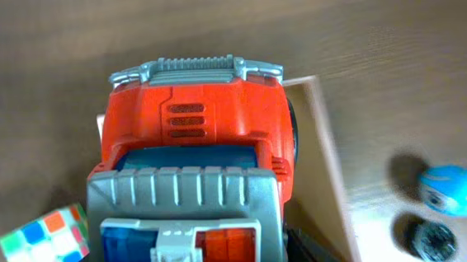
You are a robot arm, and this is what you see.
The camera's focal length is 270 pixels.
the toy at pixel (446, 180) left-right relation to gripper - Right.
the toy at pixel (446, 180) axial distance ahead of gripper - 19 cm.
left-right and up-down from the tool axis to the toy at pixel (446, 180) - 28 cm right; 10 cm down.
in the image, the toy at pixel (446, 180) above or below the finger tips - Above.
